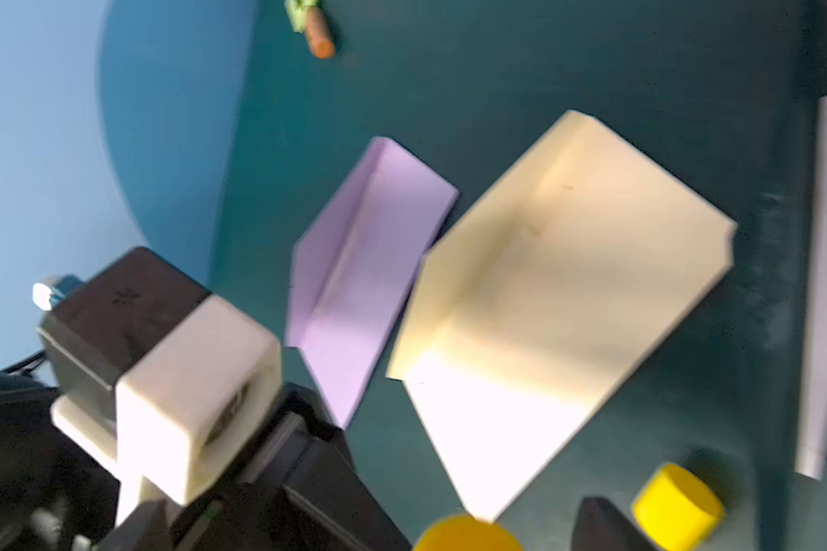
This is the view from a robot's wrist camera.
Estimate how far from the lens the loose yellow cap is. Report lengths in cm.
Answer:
Roughly 22.8 cm.
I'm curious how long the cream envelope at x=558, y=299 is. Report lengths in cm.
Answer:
Maybe 22.1 cm.
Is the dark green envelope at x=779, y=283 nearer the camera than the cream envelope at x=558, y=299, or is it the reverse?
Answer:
Should be the dark green envelope.
